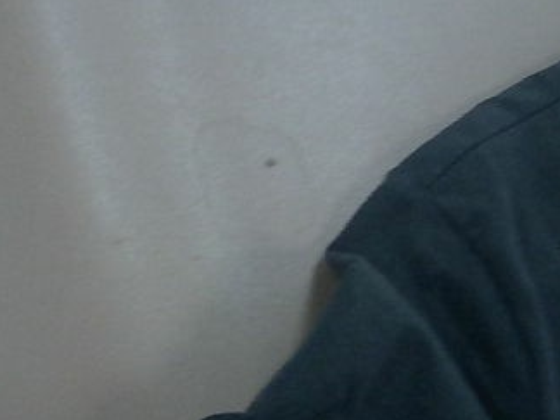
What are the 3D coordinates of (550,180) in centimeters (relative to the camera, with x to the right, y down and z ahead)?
(10.4, -1.1, 31.2)

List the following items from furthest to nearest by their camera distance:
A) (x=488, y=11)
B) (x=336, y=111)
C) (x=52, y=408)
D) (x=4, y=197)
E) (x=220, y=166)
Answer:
(x=488, y=11) → (x=336, y=111) → (x=220, y=166) → (x=4, y=197) → (x=52, y=408)

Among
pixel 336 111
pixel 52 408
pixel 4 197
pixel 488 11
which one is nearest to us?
pixel 52 408

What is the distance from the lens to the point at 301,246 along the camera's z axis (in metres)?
0.283

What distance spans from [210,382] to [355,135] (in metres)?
0.110

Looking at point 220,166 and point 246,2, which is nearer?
point 220,166

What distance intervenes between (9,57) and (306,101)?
110mm

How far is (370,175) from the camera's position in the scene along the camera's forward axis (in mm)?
302

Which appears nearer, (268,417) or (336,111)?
(268,417)

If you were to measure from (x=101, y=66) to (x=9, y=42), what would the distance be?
3.3 centimetres

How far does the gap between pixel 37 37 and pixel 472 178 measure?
0.169 metres

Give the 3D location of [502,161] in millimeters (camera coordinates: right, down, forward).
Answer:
(85, -19, 310)

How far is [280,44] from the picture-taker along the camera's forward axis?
31.7 cm

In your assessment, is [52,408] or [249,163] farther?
[249,163]

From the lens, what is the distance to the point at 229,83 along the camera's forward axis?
11.98 inches

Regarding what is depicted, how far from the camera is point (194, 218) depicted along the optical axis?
10.97 inches

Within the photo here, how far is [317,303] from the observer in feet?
0.905

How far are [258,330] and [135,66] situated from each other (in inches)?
4.29

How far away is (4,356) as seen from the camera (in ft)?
0.807

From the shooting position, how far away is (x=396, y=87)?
1.052ft

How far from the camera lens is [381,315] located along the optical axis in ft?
0.868

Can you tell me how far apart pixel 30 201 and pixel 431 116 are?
0.155 m

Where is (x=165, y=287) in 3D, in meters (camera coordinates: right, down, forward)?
(-0.038, 0.026, 0.266)
